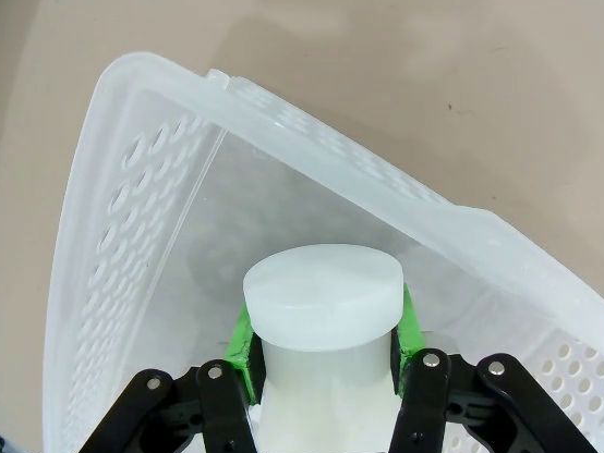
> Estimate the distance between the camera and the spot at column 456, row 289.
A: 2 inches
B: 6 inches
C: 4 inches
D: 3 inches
B
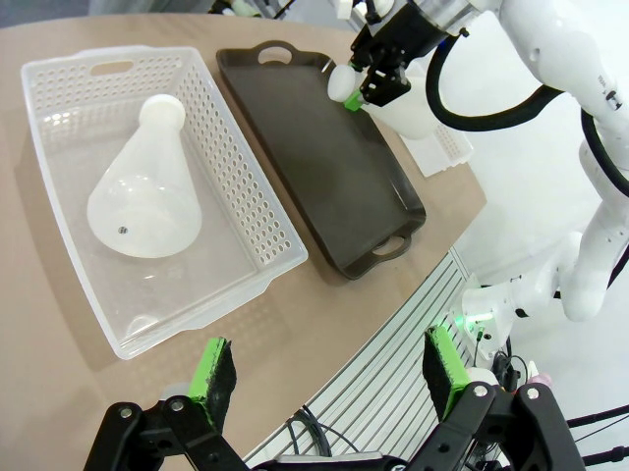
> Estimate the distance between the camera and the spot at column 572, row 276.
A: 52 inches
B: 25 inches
B
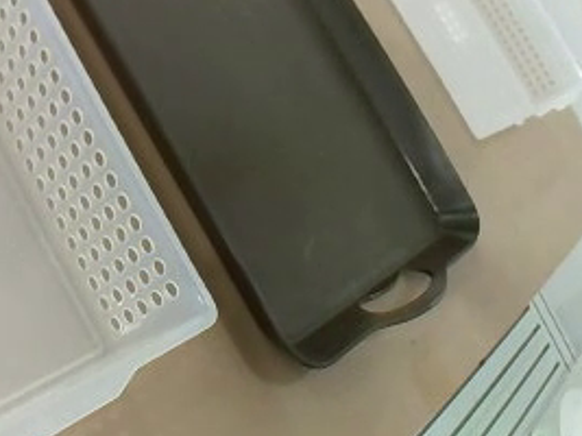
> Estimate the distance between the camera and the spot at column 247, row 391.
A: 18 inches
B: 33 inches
A
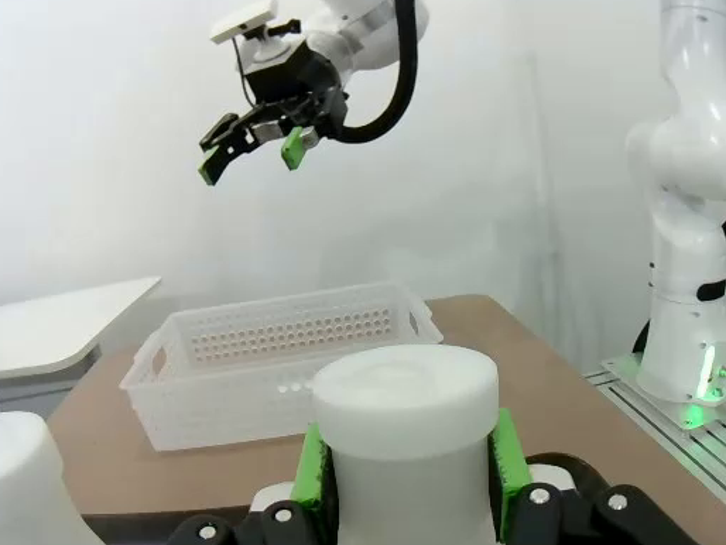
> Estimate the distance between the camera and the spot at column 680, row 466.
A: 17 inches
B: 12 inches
B
